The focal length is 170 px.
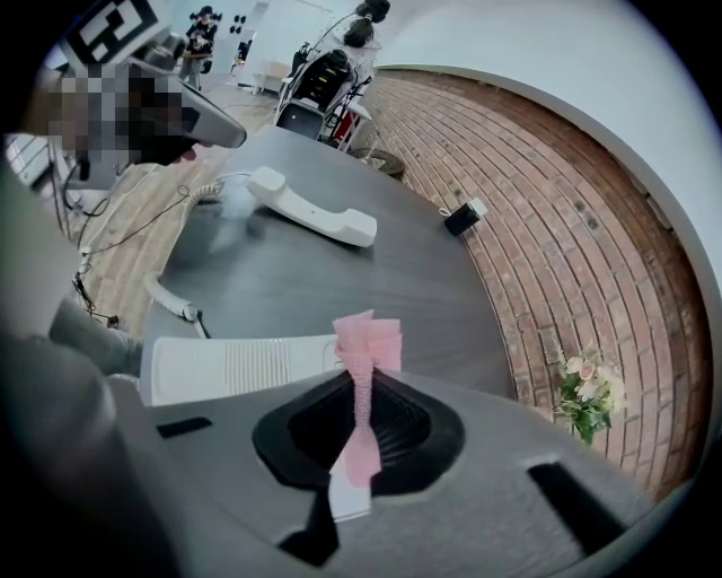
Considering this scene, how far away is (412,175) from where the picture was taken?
3.290 feet

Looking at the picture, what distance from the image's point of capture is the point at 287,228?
22.8 centimetres

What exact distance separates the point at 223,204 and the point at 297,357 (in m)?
0.232

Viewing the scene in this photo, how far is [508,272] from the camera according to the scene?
501mm

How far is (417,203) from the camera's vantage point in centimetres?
55.3

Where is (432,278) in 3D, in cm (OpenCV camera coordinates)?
(16.0, -1.1, 37.7)

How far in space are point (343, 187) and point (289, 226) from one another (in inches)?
7.43

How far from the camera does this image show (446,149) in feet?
2.542

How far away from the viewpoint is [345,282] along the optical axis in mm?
241

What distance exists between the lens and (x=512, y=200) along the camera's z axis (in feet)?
1.602

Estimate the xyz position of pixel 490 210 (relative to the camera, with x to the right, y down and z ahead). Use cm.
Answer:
(52.1, -30.0, 57.2)

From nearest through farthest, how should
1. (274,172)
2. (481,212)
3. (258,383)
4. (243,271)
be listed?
(258,383)
(243,271)
(274,172)
(481,212)

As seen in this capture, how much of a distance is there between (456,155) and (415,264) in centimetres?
83.1

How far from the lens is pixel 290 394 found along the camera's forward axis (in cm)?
6.6

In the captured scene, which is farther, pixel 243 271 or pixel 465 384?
pixel 465 384

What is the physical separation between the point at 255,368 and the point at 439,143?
1.285 metres

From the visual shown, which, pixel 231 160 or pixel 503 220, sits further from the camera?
pixel 503 220
